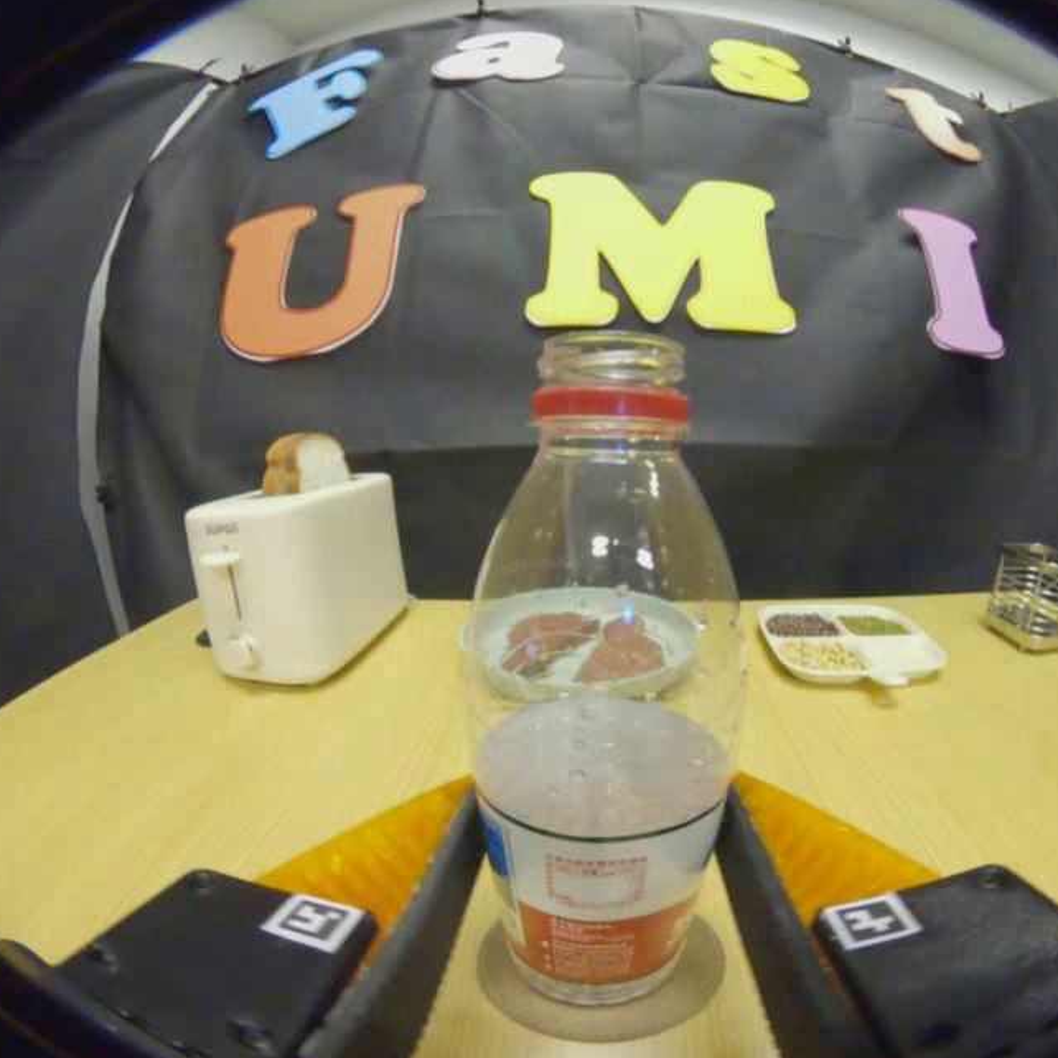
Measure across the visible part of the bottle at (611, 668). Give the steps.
True size ≈ 5.7 cm
Edges: (465, 668), (744, 668)
Size in pixels = 744 - 465 = 279 px
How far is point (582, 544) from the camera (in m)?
0.099
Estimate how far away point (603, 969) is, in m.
0.113
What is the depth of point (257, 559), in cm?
31.4
